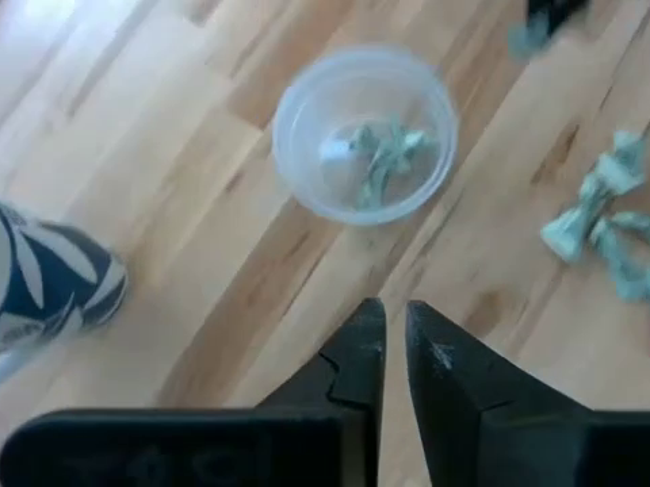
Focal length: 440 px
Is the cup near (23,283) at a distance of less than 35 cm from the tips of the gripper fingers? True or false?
True.

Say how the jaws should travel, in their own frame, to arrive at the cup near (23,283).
Left by 16.9 cm; down by 3.0 cm; forward by 9.0 cm.

